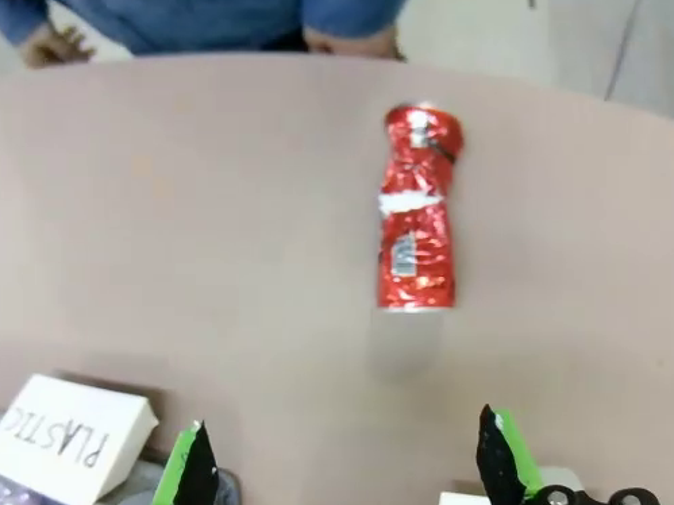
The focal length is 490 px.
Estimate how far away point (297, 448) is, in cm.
36.2
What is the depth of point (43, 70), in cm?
40.4
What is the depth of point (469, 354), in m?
0.332
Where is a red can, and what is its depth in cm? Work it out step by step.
Position in the image: (416, 227)
Edge pixels: (379, 206), (447, 209)
Span in the image = √((447 − 379)² + (209 − 206)²) = 68 px
Real span ≈ 4.3 cm
Depth = focal length × real span ÷ span in the image = 490 × 4.3 ÷ 68 = 31.0 cm
